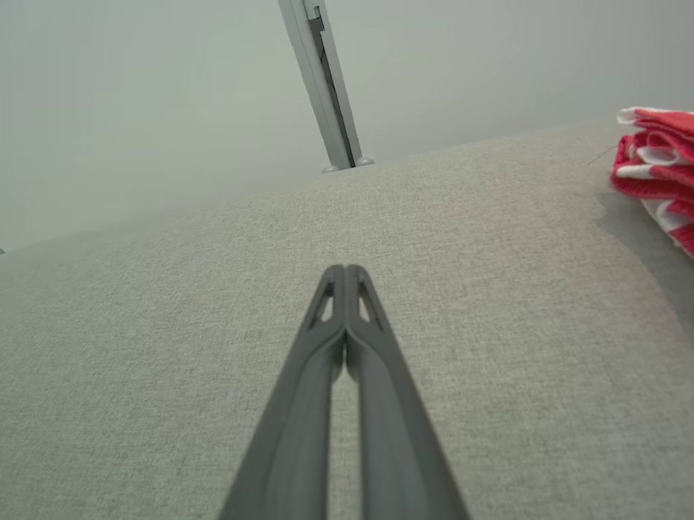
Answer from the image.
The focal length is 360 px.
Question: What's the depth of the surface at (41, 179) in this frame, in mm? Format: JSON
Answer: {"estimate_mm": 765}

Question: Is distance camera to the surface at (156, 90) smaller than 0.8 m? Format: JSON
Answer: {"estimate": true}

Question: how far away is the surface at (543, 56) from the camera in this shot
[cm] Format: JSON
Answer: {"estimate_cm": 54.8}

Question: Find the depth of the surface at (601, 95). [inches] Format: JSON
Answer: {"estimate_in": 22.6}

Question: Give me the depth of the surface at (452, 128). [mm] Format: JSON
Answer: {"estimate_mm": 636}

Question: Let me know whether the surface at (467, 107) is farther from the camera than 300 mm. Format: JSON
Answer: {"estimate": true}

